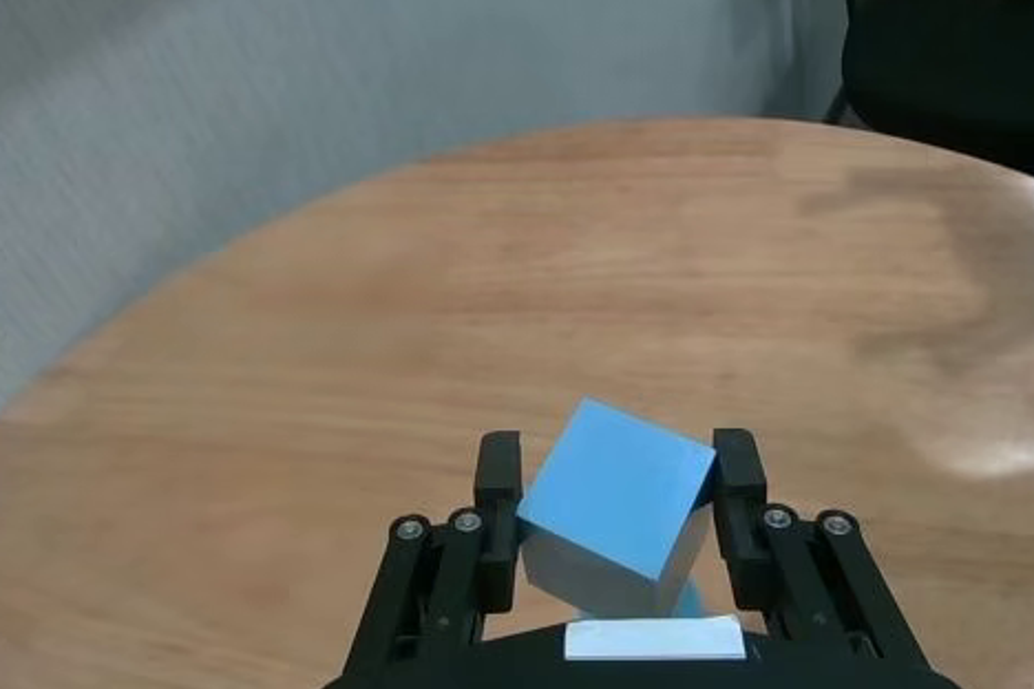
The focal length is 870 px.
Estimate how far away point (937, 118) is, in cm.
97.7
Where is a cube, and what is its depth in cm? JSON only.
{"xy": [613, 515], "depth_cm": 15.1}
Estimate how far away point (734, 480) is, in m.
0.152
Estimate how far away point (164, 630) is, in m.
0.305
